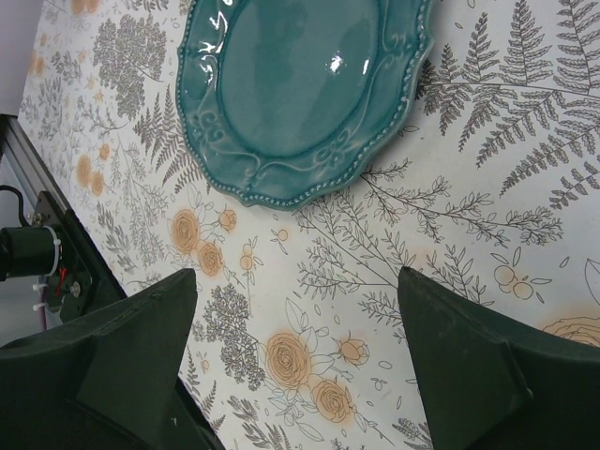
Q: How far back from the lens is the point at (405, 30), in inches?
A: Approx. 7.4 in.
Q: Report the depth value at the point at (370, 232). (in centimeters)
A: Approx. 22.2 cm.
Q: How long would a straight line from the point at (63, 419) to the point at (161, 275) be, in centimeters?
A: Approx. 29.8 cm.
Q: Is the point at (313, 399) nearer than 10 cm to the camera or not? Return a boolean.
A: False
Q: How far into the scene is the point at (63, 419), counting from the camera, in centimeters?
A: Approx. 6.7 cm.
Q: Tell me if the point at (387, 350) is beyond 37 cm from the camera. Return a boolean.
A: False
